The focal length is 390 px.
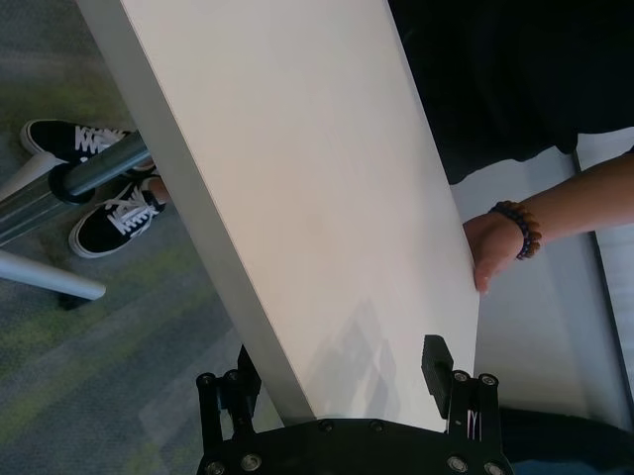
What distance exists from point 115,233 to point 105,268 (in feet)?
0.285

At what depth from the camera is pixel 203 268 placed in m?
1.077

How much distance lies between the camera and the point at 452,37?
48.8 cm

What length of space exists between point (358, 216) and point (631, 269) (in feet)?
4.364

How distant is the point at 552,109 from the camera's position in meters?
0.472

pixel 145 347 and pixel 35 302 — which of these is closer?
pixel 35 302

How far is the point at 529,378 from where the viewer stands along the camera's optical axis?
1.393m

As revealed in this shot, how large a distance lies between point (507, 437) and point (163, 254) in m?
1.274

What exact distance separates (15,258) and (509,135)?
798 millimetres

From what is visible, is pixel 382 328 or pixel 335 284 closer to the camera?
pixel 335 284

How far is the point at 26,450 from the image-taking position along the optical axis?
0.668 m

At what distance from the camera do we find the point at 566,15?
432 mm

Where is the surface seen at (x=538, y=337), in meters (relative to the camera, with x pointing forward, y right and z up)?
(1.340, 0.765, -0.340)

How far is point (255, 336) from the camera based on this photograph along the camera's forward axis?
126 millimetres

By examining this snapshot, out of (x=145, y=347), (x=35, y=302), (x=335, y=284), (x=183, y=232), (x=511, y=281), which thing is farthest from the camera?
(x=511, y=281)

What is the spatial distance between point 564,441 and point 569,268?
0.575 meters

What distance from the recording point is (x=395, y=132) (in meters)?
0.299

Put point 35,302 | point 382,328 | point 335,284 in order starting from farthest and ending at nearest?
point 35,302 > point 382,328 > point 335,284

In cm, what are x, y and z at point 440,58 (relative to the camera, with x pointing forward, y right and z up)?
(50.8, 16.1, 23.7)

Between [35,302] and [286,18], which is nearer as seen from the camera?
[286,18]

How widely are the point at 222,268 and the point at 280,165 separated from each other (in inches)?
1.88

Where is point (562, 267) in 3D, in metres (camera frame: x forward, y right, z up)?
(1.247, 0.789, -0.090)

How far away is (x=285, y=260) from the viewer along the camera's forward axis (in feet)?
0.443
